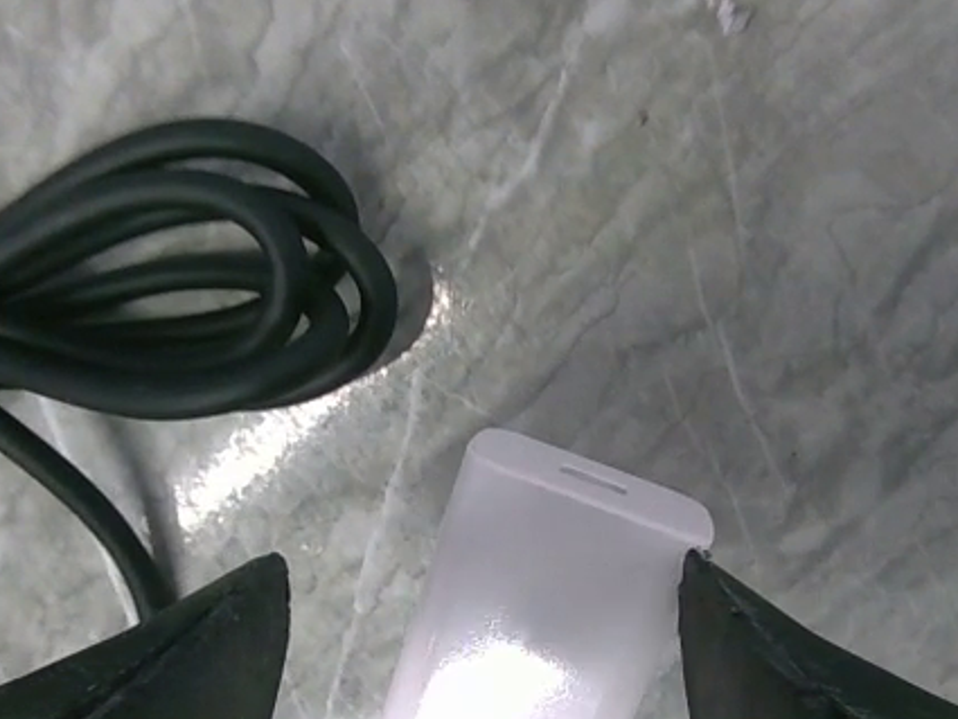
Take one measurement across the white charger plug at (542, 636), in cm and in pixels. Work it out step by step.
Real span ≈ 4.4 cm
Opposite edges: (423, 592), (654, 677)
Apparent span = √((654 - 423)² + (677 - 592)²) = 246 px
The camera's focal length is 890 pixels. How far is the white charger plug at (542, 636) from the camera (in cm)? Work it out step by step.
Distance = focal length × real span / apparent span = 890 × 4.4 / 246 = 15.9 cm
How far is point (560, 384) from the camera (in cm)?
17.1
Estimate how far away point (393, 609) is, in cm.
19.0
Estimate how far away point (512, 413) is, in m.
0.174
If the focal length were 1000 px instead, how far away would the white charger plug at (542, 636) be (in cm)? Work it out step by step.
Distance = focal length × real span / apparent span = 1000 × 4.4 / 246 = 17.9 cm
